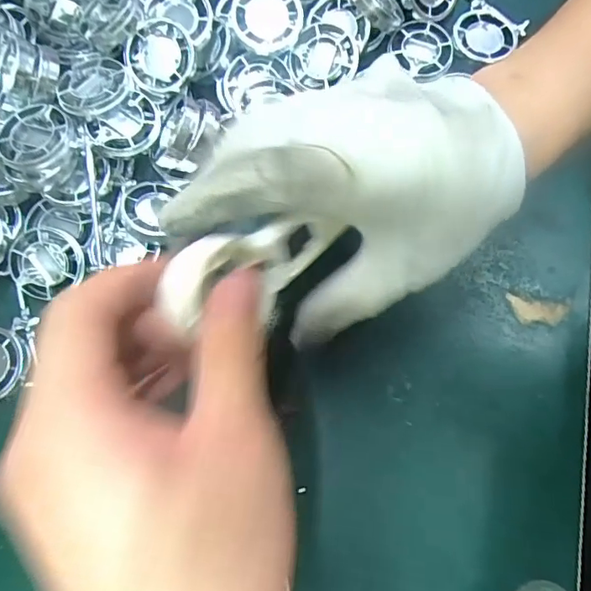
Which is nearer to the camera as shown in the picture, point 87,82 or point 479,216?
point 479,216

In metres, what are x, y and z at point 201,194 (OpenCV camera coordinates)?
(-0.031, -0.034, 0.173)

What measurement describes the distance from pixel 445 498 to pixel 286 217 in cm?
17.4

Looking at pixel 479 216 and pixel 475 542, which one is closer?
pixel 479 216

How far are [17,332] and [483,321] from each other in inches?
9.95

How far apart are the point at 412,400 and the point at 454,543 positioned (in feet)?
0.240

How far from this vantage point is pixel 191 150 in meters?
0.269

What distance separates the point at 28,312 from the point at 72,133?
9.9 centimetres

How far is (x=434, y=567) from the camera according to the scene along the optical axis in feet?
0.841

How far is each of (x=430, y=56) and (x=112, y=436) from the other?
285 mm

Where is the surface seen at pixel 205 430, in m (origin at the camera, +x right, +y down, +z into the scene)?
(-0.025, 0.037, 0.143)

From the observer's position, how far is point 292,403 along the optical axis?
0.894 ft

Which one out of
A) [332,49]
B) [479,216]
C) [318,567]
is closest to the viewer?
[479,216]

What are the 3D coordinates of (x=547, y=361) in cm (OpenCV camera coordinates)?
(13.8, 3.6, 27.8)

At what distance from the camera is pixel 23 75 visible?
273 mm

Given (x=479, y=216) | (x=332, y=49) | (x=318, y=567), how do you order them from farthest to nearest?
1. (x=332, y=49)
2. (x=318, y=567)
3. (x=479, y=216)

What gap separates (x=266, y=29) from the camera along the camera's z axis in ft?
0.921

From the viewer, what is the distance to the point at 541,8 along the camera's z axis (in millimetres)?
327

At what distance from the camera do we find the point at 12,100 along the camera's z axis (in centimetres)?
27.8

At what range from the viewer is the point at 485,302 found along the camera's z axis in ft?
0.934

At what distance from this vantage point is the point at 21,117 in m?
0.272

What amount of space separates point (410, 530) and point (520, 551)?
55 millimetres
